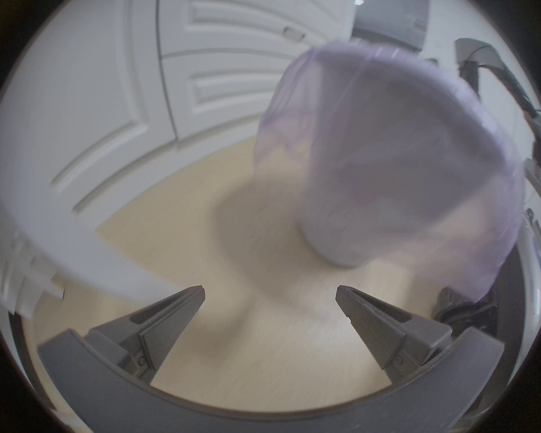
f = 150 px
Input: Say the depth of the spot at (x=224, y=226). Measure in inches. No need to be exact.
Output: 10 in
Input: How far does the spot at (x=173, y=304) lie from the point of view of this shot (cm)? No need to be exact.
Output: 6 cm
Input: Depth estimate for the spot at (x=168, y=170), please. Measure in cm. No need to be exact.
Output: 31 cm
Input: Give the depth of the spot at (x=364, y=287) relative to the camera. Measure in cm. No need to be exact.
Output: 20 cm
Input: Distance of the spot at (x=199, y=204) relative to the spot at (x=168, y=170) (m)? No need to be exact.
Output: 0.15 m
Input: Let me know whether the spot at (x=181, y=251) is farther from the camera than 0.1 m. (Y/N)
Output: Y
